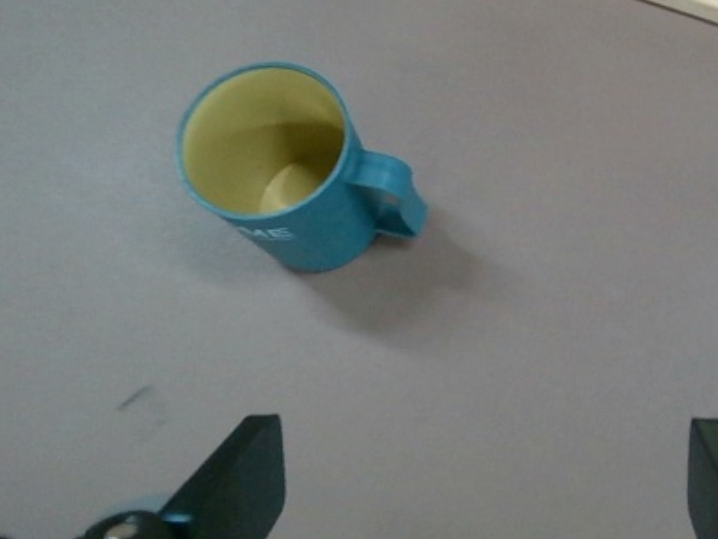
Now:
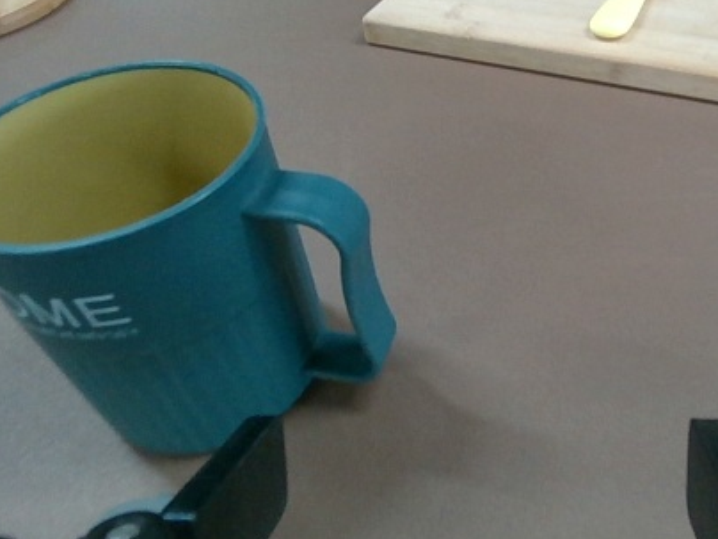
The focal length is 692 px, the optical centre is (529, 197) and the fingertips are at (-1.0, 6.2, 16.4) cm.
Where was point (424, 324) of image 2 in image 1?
[444, 193]
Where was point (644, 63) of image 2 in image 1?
out of view
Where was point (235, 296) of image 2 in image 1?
[341, 215]
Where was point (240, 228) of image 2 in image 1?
[343, 189]
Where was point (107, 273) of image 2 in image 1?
[284, 222]
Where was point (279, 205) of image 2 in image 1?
[365, 178]
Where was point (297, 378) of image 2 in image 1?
[370, 233]
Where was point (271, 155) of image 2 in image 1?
[354, 142]
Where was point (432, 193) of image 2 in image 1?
[447, 85]
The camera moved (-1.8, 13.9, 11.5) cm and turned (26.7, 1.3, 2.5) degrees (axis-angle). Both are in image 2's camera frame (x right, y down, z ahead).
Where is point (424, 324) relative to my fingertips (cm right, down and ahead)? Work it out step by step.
In image 1: (444, 193)
Lens distortion: small
With the camera's turn undone = (444, 193) rotated by (-26.7, -1.3, -2.5) degrees = (424, 545)
Shift in y = 545 − 324 = 221 px
Pixels from centre = 545 − 197 = 348 px
Depth = (focal length × move down − pixels from centre × move ahead) ÷ shift = (692 × 13.9 − 348 × 11.5) ÷ 221 = (9618.8 − 4002) ÷ 221 = 5616.8 ÷ 221 = 25.4 cm
Right of the camera = (x − centre x) × depth ÷ focal length = (424 − 529) × 25.4 ÷ 692 = -3.9 cm
Down from the camera = (y − centre y) × depth ÷ focal length = (324 − 197) × 25.4 ÷ 692 = 4.7 cm
Offset = (right, down, depth) − fingertips = (-3.9, 4.7, 25.4) − (-1.0, 6.2, 16.4) = (-2.9, -1.5, 9.0) cm
Is that point where the fingertips would close? no
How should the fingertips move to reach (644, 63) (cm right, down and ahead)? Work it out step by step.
In image 1: out of view, so can't triangulate
Depth by eye ≈ 35.8 cm
Right of the camera = (x − centre x) × depth ÷ focal length = (644 − 529) × 35.8 ÷ 692 = 5.9 cm
Down from the camera = (y − centre y) × depth ÷ focal length = (63 − 197) × 35.8 ÷ 692 = -6.9 cm
Offset = (right, down, depth) − fingertips = (5.9, -6.9, 35.8) − (-1.0, 6.2, 16.4) = (6.9, -13.1, 19.4) cm
Is that point where the fingertips would close? no
